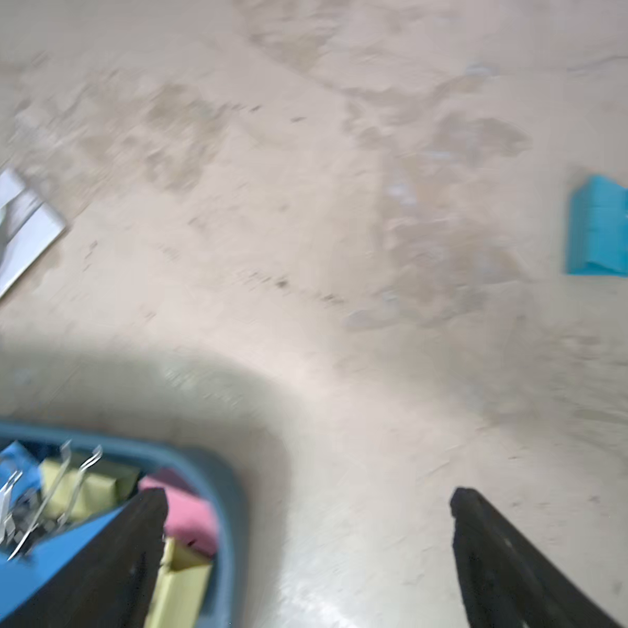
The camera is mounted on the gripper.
Q: sideways move needed to align with the lone clip at [605, 231]? Measure in m.
A: 0.168 right
Q: How far ahead along the tool axis is the lone clip at [605, 231] from the TCP? Measure in m.
A: 0.138
Q: Determine the vertical component, in the gripper camera image, of the lone clip at [605, 231]'s offset from the gripper's pointing line. Measure in m.
A: 0.036 up
